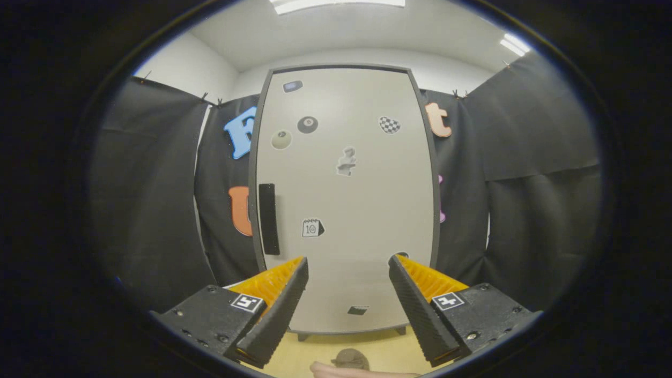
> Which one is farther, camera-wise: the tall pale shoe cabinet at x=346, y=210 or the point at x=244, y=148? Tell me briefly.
The point at x=244, y=148 is farther.
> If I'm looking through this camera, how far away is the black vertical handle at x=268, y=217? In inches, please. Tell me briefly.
12.0 in, roughly.
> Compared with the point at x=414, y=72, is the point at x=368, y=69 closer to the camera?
yep
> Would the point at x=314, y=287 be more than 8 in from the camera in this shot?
yep
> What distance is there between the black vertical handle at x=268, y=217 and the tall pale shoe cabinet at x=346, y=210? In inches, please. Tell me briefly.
I'd say 5.9 in.
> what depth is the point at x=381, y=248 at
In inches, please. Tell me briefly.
About 12.4 in.
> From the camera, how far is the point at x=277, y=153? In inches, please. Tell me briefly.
13.4 in.
